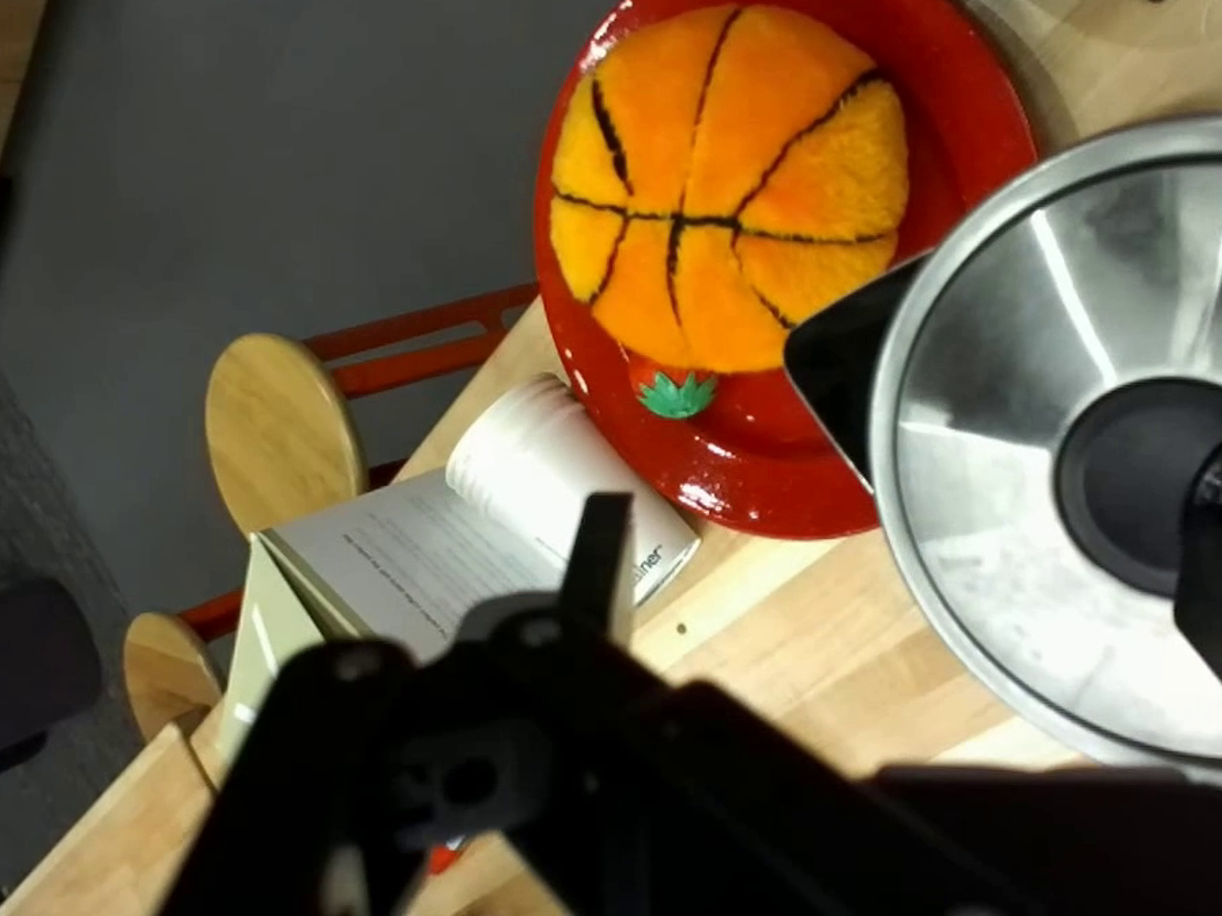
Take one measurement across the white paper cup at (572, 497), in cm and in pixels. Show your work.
Actual size ≈ 5.9 cm
Edges: (527, 538), (618, 457)
Size in pixels = √((618 − 527)² + (538 − 457)²) = 122 px
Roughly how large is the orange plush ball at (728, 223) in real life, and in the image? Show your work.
Actual size ≈ 13.4 cm
Edges: (728, 7), (728, 372)
Size in pixels = 372 − 7 = 365 px
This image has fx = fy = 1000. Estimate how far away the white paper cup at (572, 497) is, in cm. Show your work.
Distance from the camera = focal length × actual size / size in pixels = 1000 × 5.9 / 122 = 48.4 cm
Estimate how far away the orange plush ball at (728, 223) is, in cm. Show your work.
Distance from the camera = focal length × actual size / size in pixels = 1000 × 13.4 / 365 = 36.7 cm
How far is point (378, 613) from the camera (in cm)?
45.7
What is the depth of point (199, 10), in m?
2.45
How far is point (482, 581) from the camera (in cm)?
49.3
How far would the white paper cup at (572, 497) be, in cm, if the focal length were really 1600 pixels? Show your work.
Distance from the camera = focal length × actual size / size in pixels = 1600 × 5.9 / 122 = 77.4 cm
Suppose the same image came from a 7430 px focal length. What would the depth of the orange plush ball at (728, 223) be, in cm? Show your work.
Distance from the camera = focal length × actual size / size in pixels = 7430 × 13.4 / 365 = 272.8 cm
